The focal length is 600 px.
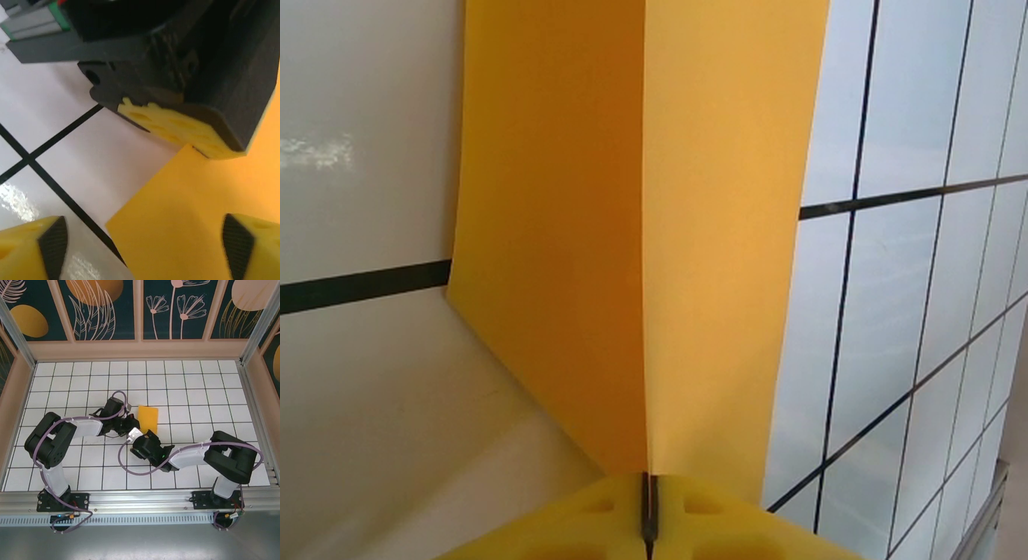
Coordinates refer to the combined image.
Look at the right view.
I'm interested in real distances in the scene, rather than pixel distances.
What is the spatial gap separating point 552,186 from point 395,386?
3.9 centimetres

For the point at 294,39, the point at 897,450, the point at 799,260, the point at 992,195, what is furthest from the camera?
the point at 992,195

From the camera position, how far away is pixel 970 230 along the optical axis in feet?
1.07

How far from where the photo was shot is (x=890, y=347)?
0.867ft

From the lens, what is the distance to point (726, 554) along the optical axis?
0.07 m

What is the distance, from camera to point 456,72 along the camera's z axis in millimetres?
88

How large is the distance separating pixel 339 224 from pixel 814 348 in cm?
15.9

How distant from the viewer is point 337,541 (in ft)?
0.29

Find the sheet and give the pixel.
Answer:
[644,148]

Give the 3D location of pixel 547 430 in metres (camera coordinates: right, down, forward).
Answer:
(-0.021, 0.030, 0.116)

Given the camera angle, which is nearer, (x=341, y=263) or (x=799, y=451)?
(x=341, y=263)

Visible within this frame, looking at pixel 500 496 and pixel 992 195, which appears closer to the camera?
pixel 500 496

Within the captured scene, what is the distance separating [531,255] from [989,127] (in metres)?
0.31

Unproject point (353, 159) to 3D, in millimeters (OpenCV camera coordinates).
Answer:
(-41, -16, 79)

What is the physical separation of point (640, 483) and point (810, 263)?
120 millimetres

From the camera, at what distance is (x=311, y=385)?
0.08 metres

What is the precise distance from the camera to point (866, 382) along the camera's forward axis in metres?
0.25

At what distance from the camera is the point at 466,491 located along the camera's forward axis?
0.10 m
